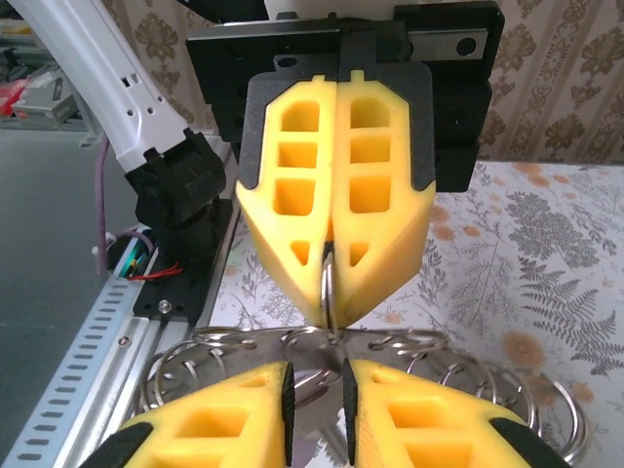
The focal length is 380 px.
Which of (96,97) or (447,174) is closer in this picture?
(447,174)

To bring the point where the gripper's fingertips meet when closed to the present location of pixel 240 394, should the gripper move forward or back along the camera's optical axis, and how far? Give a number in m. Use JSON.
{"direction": "back", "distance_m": 0.021}

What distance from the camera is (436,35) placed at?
12.0 centimetres

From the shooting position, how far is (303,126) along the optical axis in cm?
10.9

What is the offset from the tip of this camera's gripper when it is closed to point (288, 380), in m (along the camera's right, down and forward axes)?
(-0.007, -0.005, -0.014)

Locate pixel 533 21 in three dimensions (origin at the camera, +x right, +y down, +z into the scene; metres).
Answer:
(0.330, -0.319, 0.567)

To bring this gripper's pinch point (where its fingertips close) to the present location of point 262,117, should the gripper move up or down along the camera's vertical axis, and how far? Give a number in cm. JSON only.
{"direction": "up", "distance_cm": 6.8}

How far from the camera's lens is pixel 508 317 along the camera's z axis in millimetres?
407

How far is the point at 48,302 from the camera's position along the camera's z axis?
0.413 meters

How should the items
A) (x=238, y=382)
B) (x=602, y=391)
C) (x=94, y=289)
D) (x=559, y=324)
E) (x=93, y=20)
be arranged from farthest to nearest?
(x=94, y=289) → (x=559, y=324) → (x=602, y=391) → (x=93, y=20) → (x=238, y=382)

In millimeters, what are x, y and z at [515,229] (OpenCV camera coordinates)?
(271, -6, 512)

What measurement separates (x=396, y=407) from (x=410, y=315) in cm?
35.4

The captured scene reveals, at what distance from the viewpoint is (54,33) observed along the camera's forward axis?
309mm

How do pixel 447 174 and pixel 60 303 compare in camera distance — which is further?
pixel 60 303

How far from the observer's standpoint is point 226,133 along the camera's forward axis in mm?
152

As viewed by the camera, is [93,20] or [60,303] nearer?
[93,20]

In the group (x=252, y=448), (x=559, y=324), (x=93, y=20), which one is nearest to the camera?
(x=252, y=448)

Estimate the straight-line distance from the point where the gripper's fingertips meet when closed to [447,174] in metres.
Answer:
0.098

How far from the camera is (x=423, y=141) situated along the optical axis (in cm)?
9.6

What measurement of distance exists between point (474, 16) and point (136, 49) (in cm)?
64.3

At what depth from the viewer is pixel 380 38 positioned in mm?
110

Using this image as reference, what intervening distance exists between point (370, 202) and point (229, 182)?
0.501m

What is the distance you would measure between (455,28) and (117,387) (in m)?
0.380

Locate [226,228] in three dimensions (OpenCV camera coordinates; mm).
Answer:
(-114, -7, 495)

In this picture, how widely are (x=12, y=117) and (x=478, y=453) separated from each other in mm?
939

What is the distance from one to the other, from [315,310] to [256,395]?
0.081 feet

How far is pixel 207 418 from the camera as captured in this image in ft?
0.229
